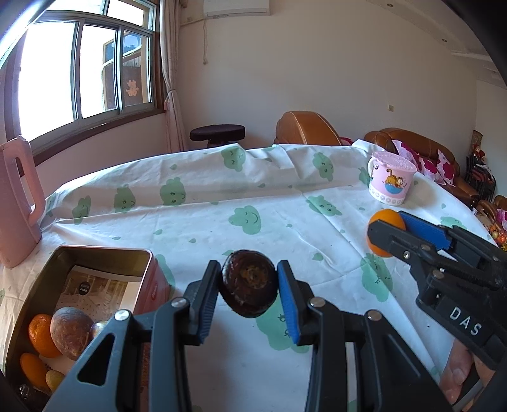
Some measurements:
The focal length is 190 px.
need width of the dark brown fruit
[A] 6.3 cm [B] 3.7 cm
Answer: B
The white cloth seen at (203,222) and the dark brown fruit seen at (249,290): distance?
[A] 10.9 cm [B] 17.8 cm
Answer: B
